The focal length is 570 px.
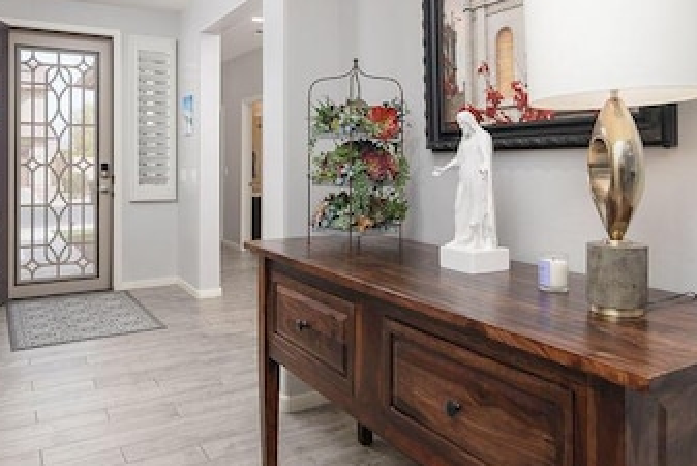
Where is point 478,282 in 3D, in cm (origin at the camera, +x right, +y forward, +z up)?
(34, 148, -12)

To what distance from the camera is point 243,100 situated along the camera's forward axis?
7670mm

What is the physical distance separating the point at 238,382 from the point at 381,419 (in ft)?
6.15

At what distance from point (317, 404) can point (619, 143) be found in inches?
85.9

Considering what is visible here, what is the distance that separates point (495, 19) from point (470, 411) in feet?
4.31

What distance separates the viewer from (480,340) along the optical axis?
1156mm

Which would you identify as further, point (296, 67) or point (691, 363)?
point (296, 67)

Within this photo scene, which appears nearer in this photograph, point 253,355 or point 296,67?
point 296,67

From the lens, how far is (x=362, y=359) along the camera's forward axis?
1552 mm

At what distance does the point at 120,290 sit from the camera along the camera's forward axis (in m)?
5.51

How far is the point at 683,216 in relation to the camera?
55.7 inches

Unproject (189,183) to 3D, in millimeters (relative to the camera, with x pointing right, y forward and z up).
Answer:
(-1531, 5497, 488)

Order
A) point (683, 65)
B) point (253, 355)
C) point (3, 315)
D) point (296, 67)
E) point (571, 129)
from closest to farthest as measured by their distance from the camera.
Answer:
point (683, 65) < point (571, 129) < point (296, 67) < point (253, 355) < point (3, 315)

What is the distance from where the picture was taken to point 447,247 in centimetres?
169

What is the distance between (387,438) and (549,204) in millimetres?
857

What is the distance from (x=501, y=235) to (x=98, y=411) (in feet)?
6.95

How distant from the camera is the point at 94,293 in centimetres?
542

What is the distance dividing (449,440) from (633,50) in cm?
87

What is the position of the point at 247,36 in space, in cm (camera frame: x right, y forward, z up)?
(-113, 633, 221)

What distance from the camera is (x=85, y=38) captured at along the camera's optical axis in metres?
5.27

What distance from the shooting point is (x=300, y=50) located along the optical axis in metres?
2.74

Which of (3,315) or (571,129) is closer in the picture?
(571,129)

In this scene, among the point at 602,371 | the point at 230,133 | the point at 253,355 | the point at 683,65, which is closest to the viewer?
the point at 602,371
